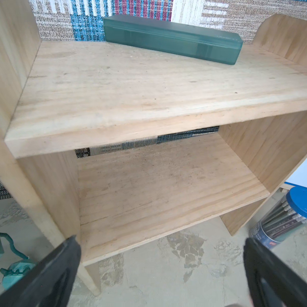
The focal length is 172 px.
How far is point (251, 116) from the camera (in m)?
0.155
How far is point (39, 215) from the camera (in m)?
0.148
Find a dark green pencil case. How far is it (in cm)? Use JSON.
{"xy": [173, 38], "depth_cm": 21.8}
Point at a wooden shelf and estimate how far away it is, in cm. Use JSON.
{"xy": [165, 87], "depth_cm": 15.5}
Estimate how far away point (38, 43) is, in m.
0.203
